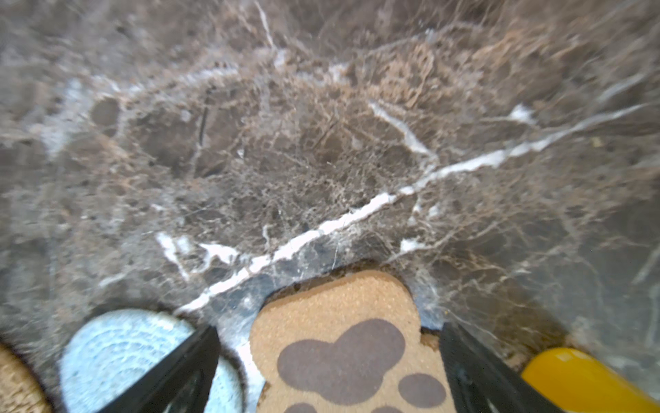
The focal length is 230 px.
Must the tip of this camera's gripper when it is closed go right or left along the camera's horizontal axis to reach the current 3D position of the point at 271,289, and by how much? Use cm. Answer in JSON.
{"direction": "left", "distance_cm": 3.0}

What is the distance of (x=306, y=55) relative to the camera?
10.1 centimetres

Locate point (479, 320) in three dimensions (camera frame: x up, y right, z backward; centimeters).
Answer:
(-5.5, 7.6, -11.8)

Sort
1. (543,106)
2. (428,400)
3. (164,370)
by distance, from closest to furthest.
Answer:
(164,370), (543,106), (428,400)

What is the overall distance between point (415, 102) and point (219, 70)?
8.9 cm

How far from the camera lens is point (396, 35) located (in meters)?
0.10

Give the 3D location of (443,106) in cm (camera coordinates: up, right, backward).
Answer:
(4.0, 4.9, -10.1)

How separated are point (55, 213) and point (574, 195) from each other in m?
0.26

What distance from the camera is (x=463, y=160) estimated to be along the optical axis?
0.342ft

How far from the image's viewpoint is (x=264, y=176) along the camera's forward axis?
4.42 inches

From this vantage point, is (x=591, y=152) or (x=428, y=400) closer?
(x=591, y=152)

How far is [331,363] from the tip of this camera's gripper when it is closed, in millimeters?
39

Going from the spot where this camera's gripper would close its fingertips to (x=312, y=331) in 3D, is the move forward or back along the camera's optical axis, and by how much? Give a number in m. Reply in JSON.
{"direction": "forward", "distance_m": 0.025}

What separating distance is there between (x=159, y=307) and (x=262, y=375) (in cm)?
6.8

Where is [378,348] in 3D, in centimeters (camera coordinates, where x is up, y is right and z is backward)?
(-6.9, 2.5, -11.8)

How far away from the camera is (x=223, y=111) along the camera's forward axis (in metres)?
0.11

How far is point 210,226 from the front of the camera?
11.9cm

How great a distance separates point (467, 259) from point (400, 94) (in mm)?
79

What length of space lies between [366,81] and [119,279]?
162 mm

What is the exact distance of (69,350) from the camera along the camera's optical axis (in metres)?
0.13

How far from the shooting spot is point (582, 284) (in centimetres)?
11.0

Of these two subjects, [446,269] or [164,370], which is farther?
[446,269]

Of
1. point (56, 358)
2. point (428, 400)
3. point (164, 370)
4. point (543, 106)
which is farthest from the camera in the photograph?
point (56, 358)

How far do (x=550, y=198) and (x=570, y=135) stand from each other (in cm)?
2.6

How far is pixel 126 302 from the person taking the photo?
131mm

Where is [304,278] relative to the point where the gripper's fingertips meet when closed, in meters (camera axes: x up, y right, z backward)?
(0.014, -0.012, -0.026)

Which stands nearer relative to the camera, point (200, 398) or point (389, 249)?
point (200, 398)
